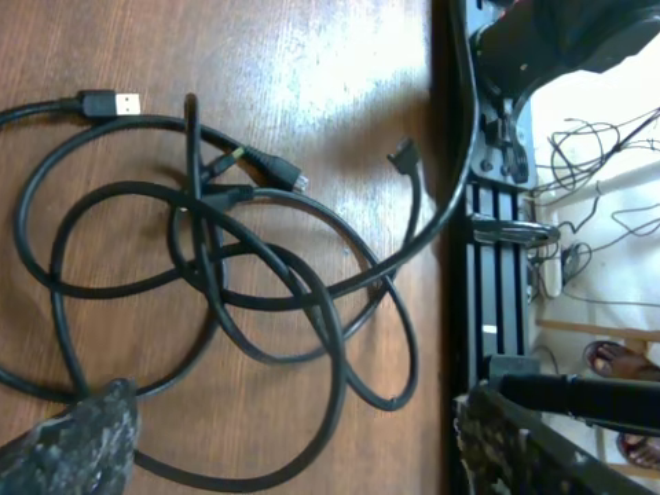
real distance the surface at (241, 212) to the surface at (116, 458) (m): 0.21
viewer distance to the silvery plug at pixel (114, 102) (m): 0.25
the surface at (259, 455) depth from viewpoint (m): 0.26
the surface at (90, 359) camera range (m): 0.23
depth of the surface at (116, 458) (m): 0.09
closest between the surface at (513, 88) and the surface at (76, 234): surface at (76, 234)
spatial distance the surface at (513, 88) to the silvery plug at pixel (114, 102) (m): 0.29
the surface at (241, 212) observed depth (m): 0.28
